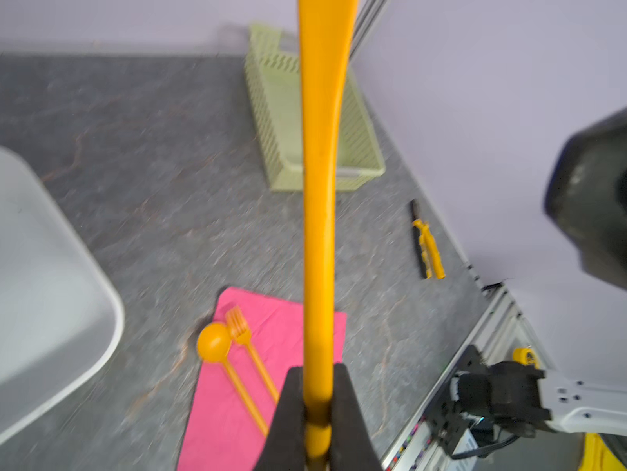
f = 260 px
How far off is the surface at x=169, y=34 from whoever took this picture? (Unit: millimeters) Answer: 474 millimeters
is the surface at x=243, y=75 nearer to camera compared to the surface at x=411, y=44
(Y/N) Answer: Y
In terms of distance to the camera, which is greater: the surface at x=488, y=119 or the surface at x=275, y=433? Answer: the surface at x=488, y=119
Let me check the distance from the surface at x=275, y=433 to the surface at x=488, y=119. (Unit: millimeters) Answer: 692 millimeters
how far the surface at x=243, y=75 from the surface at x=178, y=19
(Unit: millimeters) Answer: 132 millimeters
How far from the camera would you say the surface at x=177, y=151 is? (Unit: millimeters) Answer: 408 millimeters
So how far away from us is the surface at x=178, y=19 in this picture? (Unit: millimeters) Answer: 463 millimeters
